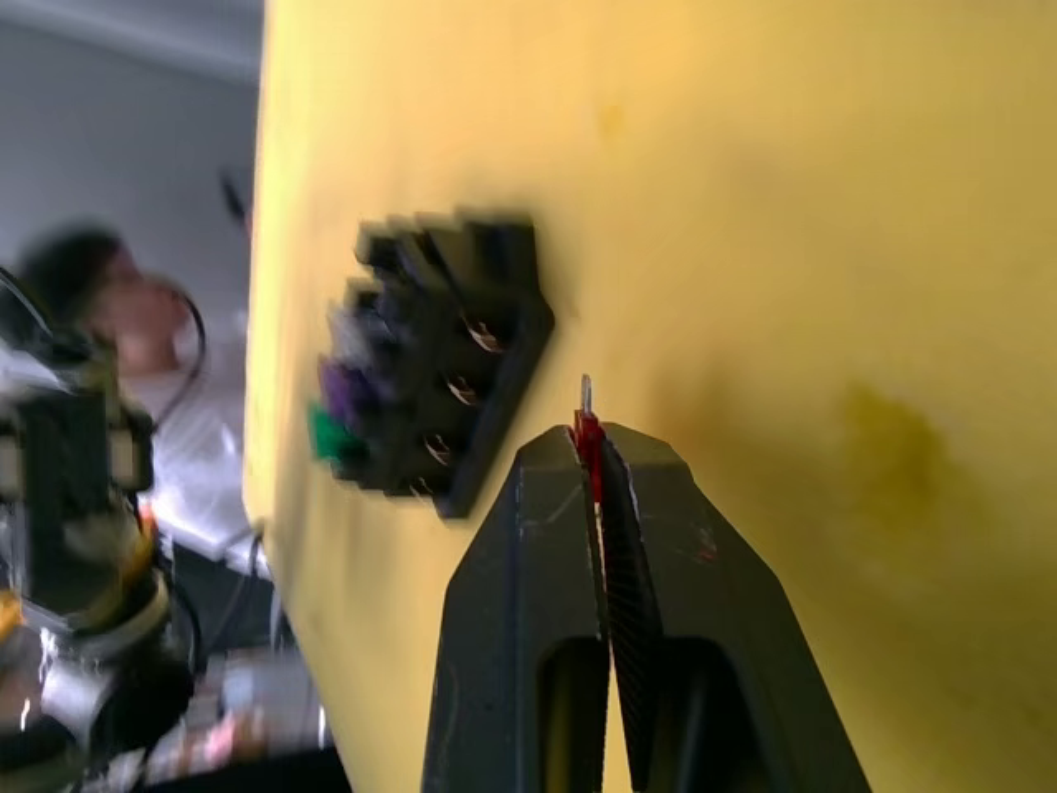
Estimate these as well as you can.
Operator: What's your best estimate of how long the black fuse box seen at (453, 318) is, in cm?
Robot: Best guess, 7.6 cm.
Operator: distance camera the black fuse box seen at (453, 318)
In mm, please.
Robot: Depth: 150 mm.
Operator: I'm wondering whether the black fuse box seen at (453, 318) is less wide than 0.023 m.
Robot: no
